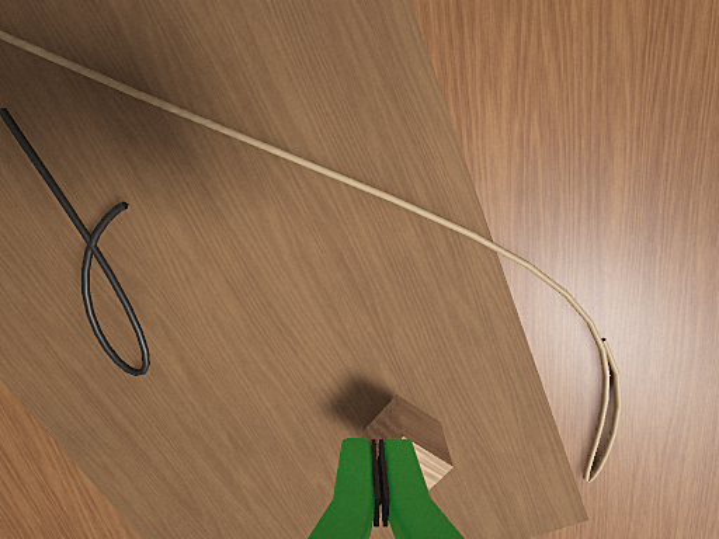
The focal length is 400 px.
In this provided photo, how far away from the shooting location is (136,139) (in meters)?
0.204

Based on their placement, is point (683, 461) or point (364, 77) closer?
point (364, 77)

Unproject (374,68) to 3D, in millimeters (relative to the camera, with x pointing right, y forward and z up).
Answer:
(7, 194, 98)

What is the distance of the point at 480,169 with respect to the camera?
0.692 feet

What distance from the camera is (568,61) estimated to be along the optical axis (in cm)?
19.4

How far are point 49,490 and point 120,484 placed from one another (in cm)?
5.2

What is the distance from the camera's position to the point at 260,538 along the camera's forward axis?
0.299 metres

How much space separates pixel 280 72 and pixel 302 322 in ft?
0.446

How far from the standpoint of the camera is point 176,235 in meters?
0.221

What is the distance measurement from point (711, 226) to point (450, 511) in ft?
0.820

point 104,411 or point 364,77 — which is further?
point 104,411

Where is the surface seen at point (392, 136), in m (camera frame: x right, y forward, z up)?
(0.017, 0.204, 0.068)

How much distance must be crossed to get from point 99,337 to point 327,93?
194mm

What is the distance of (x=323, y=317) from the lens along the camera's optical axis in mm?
238

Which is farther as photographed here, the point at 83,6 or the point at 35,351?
the point at 35,351

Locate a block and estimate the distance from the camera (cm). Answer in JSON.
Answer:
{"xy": [414, 428], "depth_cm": 23.7}

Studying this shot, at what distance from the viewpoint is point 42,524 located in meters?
0.293

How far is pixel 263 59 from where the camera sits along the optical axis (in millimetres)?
192
